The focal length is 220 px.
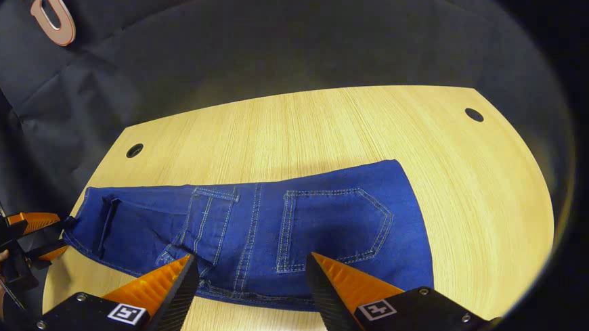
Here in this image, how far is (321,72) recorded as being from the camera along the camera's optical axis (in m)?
0.455

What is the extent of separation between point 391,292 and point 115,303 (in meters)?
0.136

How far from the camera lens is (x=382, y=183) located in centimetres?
27.0

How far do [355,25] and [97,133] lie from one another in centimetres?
83.4

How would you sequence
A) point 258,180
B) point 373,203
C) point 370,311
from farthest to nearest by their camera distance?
point 258,180 > point 373,203 > point 370,311

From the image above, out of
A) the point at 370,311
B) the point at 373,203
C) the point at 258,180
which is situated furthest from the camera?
the point at 258,180

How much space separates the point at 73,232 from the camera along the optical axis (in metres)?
0.248

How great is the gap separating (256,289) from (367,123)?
368 mm

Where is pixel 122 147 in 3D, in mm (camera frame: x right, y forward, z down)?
(-509, 501, -66)

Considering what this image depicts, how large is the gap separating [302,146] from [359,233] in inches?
8.54

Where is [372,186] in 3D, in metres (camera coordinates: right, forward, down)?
(0.102, 0.267, 0.030)

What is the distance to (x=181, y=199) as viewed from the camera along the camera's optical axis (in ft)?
0.919

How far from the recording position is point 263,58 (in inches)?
16.35

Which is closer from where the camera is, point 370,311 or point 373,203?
point 370,311

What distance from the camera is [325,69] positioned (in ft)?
1.474

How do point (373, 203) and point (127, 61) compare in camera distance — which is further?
point (127, 61)

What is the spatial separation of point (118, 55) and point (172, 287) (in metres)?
0.572

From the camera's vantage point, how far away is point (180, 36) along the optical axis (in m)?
0.332

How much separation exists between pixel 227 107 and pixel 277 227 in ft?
1.381

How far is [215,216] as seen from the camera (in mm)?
249

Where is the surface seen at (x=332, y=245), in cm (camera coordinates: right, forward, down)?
(4.3, 21.1, 9.3)

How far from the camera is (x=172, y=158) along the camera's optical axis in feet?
1.388

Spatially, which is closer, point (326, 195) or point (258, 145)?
point (326, 195)
